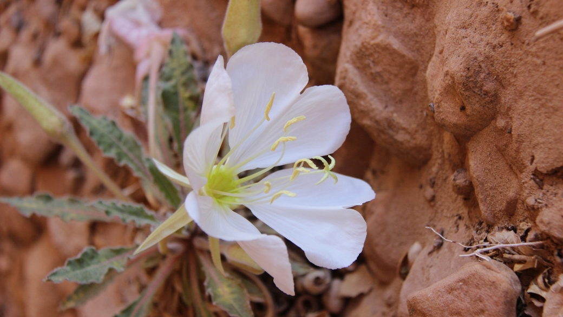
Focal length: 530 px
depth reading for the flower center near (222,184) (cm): 15.9
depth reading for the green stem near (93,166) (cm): 20.3
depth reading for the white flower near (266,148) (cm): 16.0
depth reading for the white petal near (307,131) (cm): 15.9
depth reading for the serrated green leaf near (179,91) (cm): 20.9
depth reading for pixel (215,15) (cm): 23.4
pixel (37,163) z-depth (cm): 27.9
